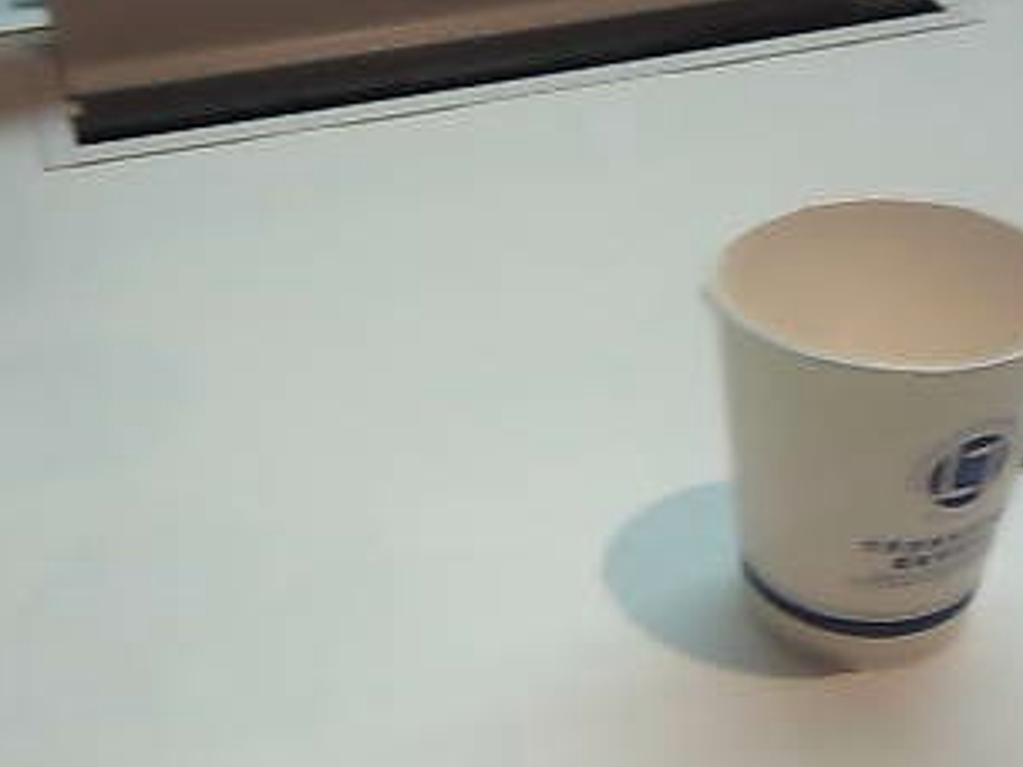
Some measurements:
<question>46 mm of clearance, enough for the paper cup? Answer yes or no.</question>
<answer>No</answer>
<question>What would the paper cup measure tip to tip?</question>
<answer>100 mm</answer>
<question>How far from the camera would you say the paper cup is?</question>
<answer>292 mm</answer>
